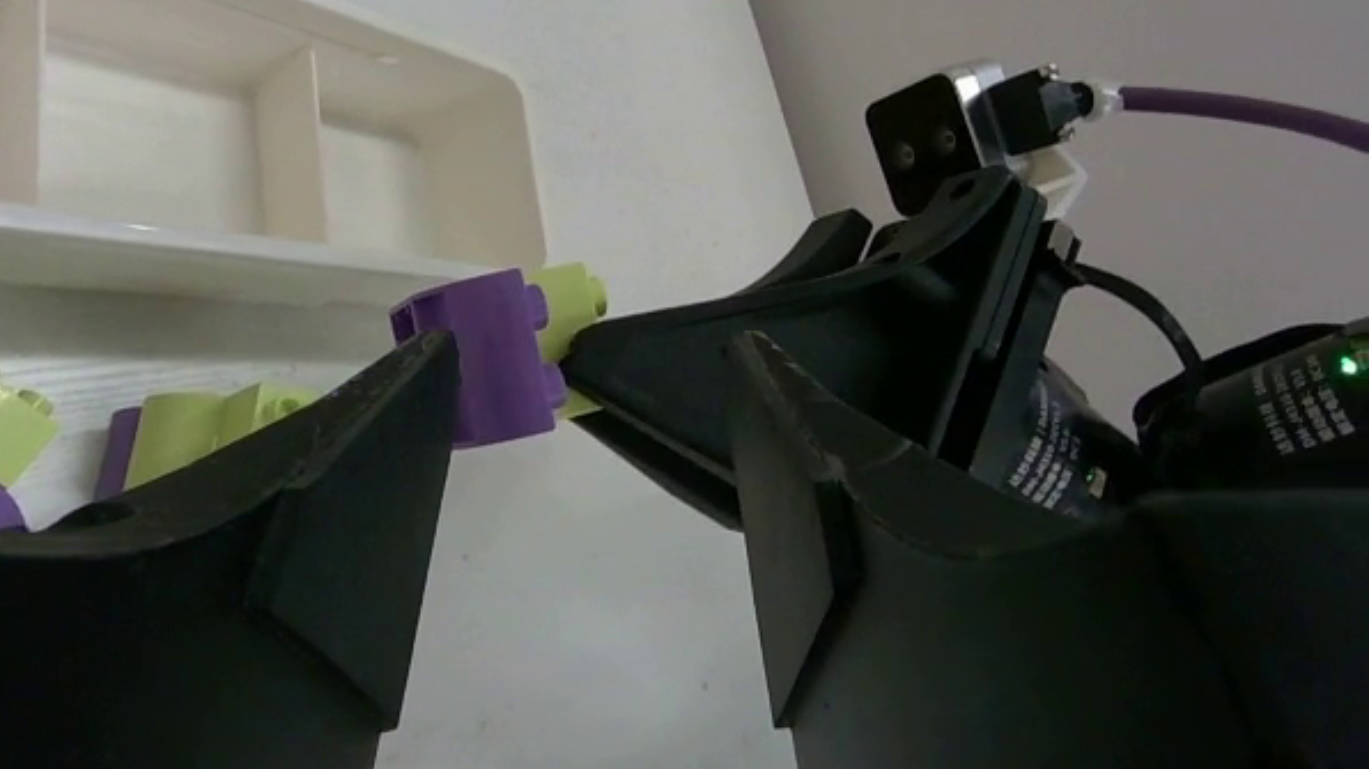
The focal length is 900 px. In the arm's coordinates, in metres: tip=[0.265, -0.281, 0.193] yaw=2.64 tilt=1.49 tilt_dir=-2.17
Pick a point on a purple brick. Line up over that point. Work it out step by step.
Purple brick: at (492, 313)
Going straight down, the gripper lands at: (102, 536)
Offset right in the picture ~ -0.001 m
Offset up in the picture ~ 0.016 m
Picture right, in the arm's axes = (cos(yaw), sin(yaw)) = (cos(2.64), sin(2.64)) = (-0.877, 0.481)
Picture up, in the arm's axes = (-sin(yaw), cos(yaw)) = (-0.481, -0.877)
Move = offset right * picture right + offset up * picture up = -0.001 * (-0.877, 0.481) + 0.016 * (-0.481, -0.877) = (-0.007, -0.015) m
New position = tip + move = (0.265, -0.281) + (-0.007, -0.015) = (0.258, -0.296) m
Length of the move = sqrt((-0.007)**2 + (-0.015)**2) = 0.017 m
Already lined up (within 0.02 m)? 0.017 < 0.02, so yes
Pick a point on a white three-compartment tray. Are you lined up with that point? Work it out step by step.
White three-compartment tray: at (136, 113)
Going straight down, the gripper lands at: (102, 536)
Offset right in the picture ~ -0.033 m, ignoring height (the point only appears right of the landing spot because of the viewpoint)
Offset up in the picture ~ 0.130 m
Picture right, in the arm's axes = (cos(yaw), sin(yaw)) = (cos(2.64), sin(2.64)) = (-0.877, 0.481)
Picture up, in the arm's axes = (-sin(yaw), cos(yaw)) = (-0.481, -0.877)
Move = offset right * picture right + offset up * picture up = -0.033 * (-0.877, 0.481) + 0.130 * (-0.481, -0.877) = (-0.034, -0.130) m
New position = tip + move = (0.265, -0.281) + (-0.034, -0.130) = (0.231, -0.411) m
Length of the move = sqrt((-0.034)**2 + (-0.130)**2) = 0.134 m
Lined up (within 0.02 m)? 0.134 >= 0.02, so no
